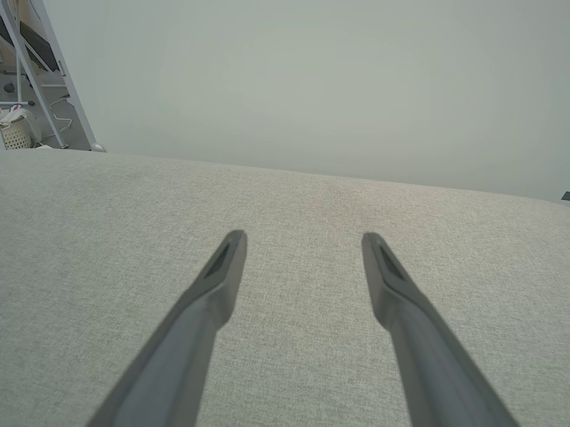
### Need depth of the point at <168, 89> from the camera. Tell me briefly.
61.7 centimetres or so.

### Need depth of the point at <342, 111> from the camera. Tell me briefly.
55.0 centimetres or so.

### Need depth of the point at <480, 391> from the camera. Tell me briefly.
5.3 centimetres or so.

